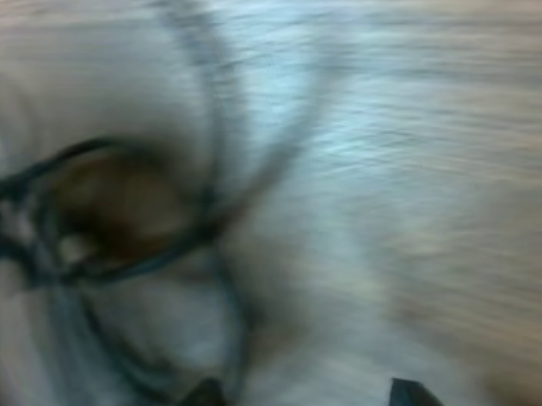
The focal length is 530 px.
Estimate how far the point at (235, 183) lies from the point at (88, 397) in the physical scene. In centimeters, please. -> Approximately 9.3 cm.
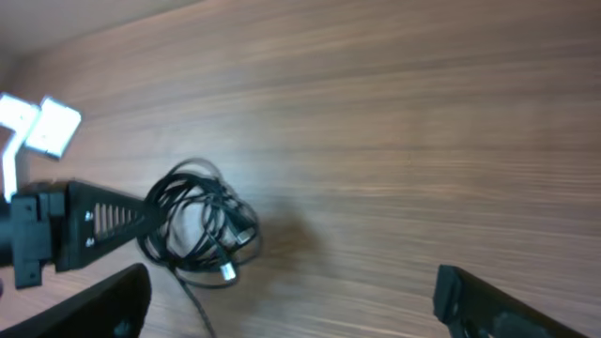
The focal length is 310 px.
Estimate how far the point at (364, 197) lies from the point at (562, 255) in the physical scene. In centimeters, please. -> Approximately 15.9 cm.
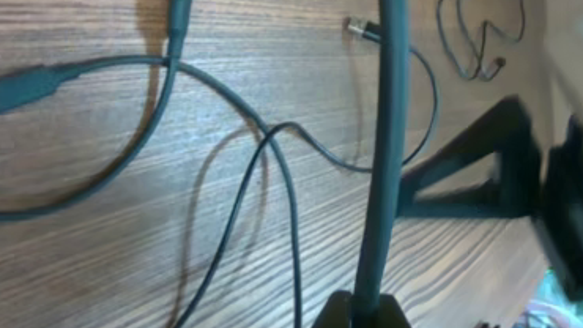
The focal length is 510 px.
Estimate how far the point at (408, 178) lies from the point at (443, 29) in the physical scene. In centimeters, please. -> Approximately 32.3 cm.
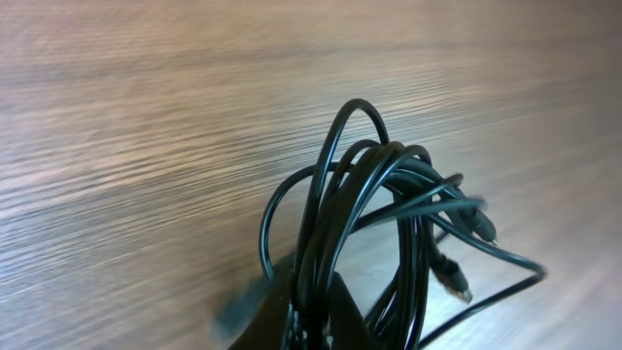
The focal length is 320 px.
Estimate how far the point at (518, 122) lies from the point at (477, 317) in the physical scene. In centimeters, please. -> Approximately 19.3 cm.
